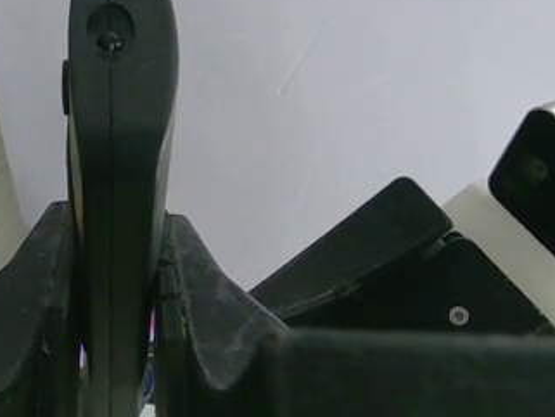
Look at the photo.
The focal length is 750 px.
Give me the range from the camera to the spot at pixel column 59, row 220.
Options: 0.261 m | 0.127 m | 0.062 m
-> 0.127 m
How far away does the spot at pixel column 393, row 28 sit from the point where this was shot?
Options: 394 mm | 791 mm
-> 791 mm
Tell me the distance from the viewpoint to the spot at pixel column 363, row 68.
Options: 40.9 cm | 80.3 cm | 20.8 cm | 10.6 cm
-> 80.3 cm
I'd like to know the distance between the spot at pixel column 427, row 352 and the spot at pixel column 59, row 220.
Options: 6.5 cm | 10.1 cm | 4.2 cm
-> 10.1 cm
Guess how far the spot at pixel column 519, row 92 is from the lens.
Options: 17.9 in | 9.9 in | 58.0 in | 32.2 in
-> 32.2 in
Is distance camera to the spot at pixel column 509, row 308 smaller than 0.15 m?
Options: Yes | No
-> No
